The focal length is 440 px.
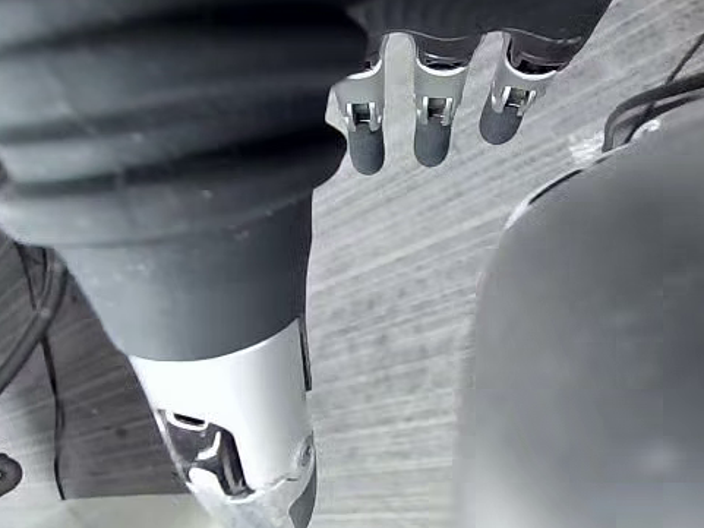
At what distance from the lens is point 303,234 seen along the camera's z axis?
0.09 metres

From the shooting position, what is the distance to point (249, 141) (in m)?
0.06

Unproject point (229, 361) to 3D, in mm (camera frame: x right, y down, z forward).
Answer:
(-24, 19, 87)

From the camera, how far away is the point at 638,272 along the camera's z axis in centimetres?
11.7

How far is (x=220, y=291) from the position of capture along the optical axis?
0.256 feet

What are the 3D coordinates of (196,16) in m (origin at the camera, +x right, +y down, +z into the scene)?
(-0.015, -0.025, 0.046)

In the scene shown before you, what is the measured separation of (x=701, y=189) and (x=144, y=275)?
15.0cm

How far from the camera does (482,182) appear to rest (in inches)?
26.14

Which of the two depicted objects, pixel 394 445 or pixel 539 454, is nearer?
pixel 539 454

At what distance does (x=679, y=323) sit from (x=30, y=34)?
12.6 centimetres

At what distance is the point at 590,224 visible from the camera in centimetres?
14.9

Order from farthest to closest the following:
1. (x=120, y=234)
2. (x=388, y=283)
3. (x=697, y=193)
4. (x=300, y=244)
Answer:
(x=388, y=283) → (x=697, y=193) → (x=300, y=244) → (x=120, y=234)

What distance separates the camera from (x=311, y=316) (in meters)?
0.92

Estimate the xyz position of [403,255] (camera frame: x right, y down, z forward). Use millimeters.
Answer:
(89, -15, 765)

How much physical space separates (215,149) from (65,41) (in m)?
0.02

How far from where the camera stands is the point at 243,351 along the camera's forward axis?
3.45 inches

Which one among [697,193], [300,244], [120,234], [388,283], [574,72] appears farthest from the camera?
[388,283]

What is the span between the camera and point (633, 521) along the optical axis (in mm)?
76

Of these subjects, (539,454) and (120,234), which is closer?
(120,234)

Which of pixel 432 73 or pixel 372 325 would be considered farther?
pixel 372 325

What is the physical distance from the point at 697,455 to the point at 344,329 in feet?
2.67

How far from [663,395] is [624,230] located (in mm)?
63
